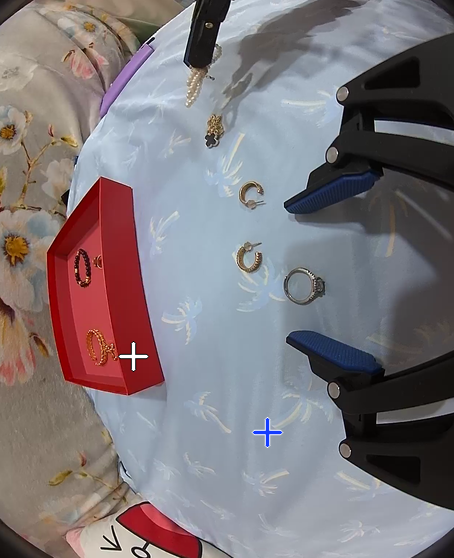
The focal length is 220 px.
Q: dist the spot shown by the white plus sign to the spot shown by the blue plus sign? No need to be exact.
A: Approximately 138 millimetres.
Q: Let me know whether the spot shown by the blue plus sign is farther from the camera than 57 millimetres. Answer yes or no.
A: yes
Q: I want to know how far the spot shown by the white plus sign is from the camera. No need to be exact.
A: The camera is 194 millimetres from the spot shown by the white plus sign.
